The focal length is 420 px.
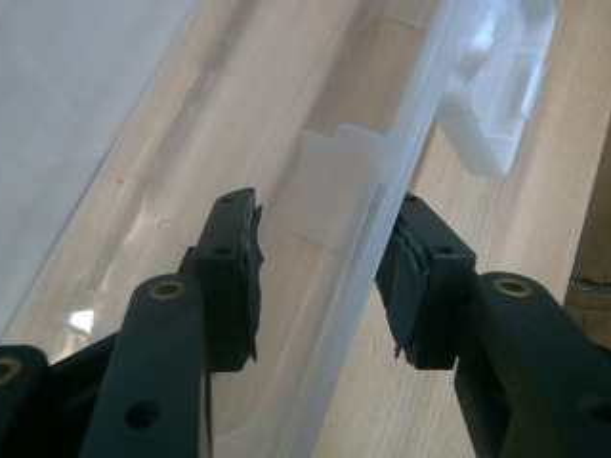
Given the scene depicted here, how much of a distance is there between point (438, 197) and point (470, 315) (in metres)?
0.12

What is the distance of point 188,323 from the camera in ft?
0.22

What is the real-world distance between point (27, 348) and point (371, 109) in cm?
17.1

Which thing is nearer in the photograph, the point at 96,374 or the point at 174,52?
the point at 96,374

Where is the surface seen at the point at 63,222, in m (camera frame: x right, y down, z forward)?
(-0.106, -0.003, 0.176)

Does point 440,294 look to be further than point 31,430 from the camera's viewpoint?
Yes

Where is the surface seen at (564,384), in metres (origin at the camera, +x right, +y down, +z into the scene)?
(0.033, 0.020, 0.054)

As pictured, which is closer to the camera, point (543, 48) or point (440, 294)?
point (440, 294)

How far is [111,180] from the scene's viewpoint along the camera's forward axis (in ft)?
0.59

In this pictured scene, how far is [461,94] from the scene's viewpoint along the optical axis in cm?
10.4

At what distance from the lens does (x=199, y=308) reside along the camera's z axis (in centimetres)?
7.0

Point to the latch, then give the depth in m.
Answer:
(499,86), 0.138 m

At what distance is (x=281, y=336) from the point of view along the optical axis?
0.556ft

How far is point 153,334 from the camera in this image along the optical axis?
0.206 ft

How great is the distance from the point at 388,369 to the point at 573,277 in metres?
0.10

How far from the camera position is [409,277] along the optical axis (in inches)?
3.40

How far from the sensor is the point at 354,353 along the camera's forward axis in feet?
0.56

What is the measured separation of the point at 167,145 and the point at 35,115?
65 millimetres
